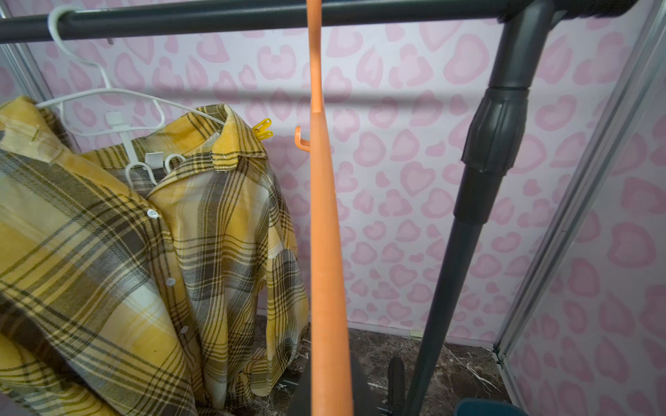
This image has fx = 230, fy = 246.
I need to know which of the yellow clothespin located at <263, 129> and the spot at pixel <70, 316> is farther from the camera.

the yellow clothespin located at <263, 129>

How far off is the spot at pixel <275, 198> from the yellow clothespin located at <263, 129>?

~4.3 inches

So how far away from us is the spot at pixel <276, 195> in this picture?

~16.4 inches

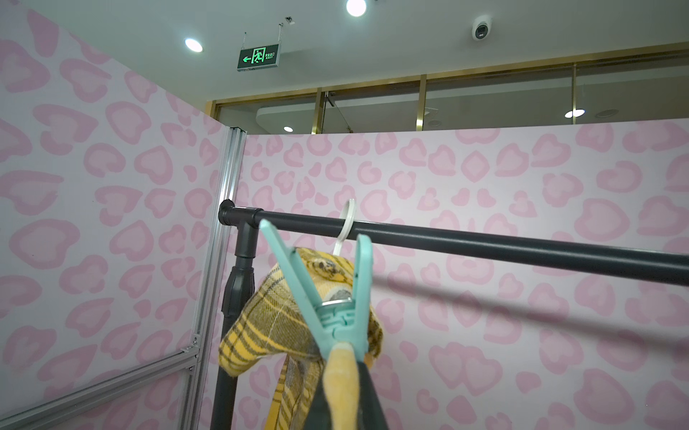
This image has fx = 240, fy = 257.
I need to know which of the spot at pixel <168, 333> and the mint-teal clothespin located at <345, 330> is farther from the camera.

the spot at pixel <168, 333>

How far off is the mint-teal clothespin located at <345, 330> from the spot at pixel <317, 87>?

~96.1 inches

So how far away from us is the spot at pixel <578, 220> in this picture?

~16.6 inches

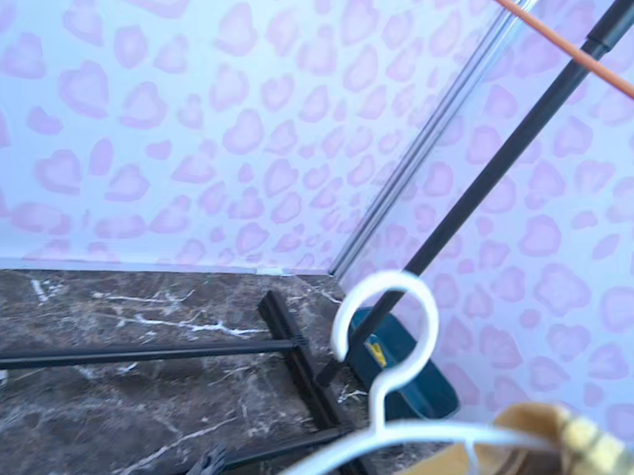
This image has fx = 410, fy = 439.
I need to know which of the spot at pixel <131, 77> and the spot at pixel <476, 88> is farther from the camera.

the spot at pixel <476, 88>

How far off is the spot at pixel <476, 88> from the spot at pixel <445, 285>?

~14.7 inches

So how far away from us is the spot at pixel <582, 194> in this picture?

~28.2 inches

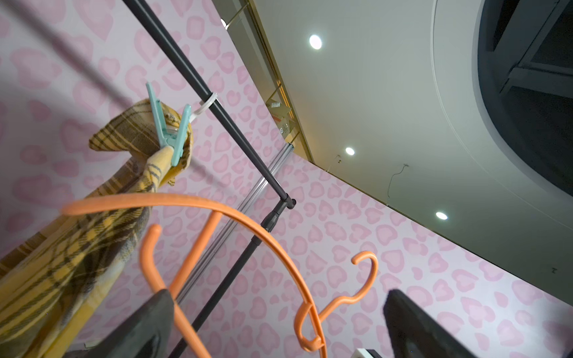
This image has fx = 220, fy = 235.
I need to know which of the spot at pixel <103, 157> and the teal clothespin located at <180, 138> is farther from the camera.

the spot at pixel <103, 157>

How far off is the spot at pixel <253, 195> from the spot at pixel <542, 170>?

~80.6 inches

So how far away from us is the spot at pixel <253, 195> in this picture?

~39.3 inches

